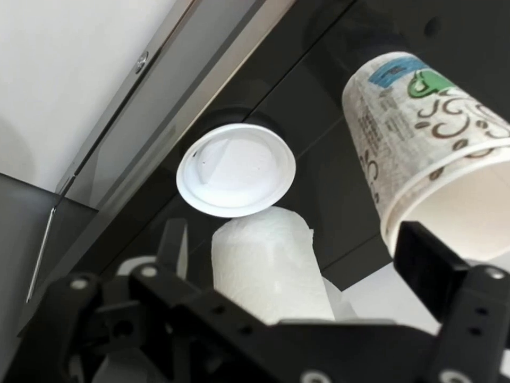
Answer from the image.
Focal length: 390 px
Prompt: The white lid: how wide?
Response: 9.2 cm.

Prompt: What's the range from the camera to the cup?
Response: 19.5 cm.

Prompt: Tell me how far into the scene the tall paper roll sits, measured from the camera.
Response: 32.4 cm.

